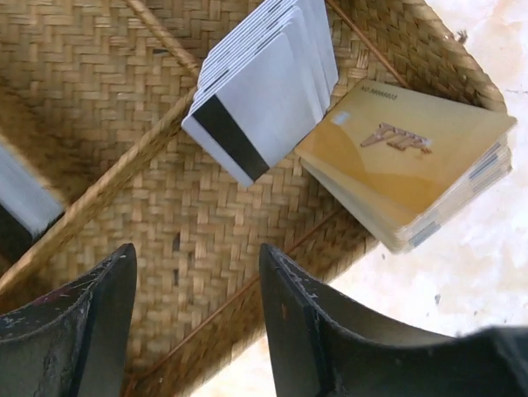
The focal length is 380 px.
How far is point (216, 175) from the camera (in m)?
0.227
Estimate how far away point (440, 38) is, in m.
0.153
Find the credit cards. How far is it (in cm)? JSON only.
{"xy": [291, 118], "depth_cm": 18.9}
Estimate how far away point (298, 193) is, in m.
0.225
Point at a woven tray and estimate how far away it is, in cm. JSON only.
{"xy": [56, 74], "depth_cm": 22.2}
